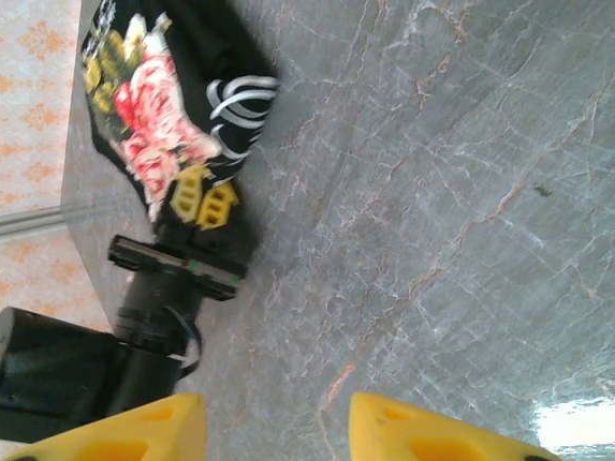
(1) whats the distance to the shirt at <159, 118> from the gripper fingers
In cm, please. No need to be exact. Digits only.
Solution: 29
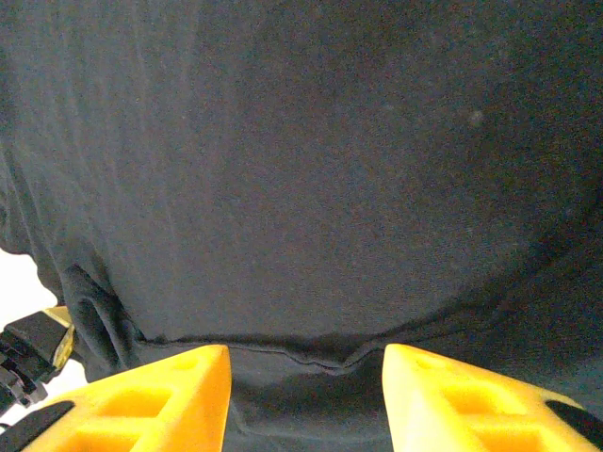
(2) whats the distance to the black t-shirt at <301, 188> from the gripper fingers
In cm, please. No need to be exact. Digits only.
Solution: 8
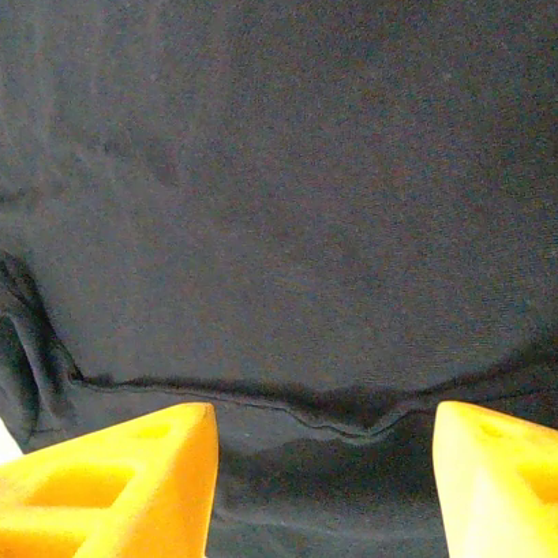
(3) whats the distance to the black cloth at <332, 108> from the gripper fingers
In cm, please. No need to be exact. Digits only.
Solution: 8
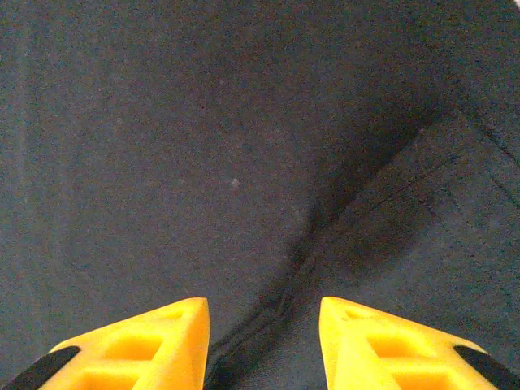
(4) whats the distance to the cloth at <204, 162> from the gripper fingers
In cm, please. No need to be exact. Digits only.
Solution: 7
